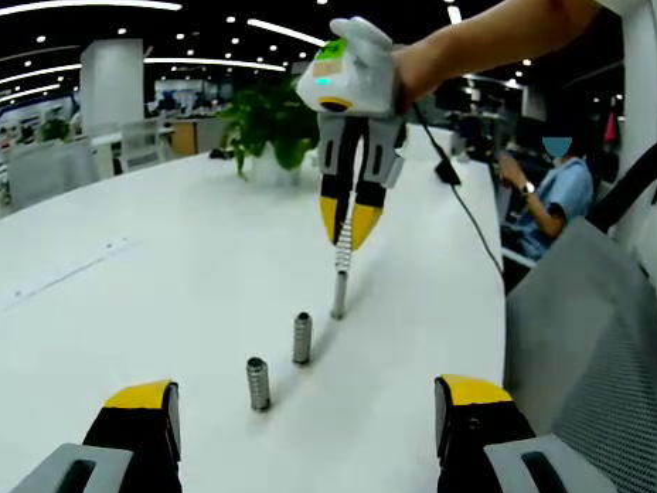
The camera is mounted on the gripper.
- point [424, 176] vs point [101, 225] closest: Point [101, 225].
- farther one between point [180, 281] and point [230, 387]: Point [180, 281].
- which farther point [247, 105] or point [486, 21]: Point [247, 105].
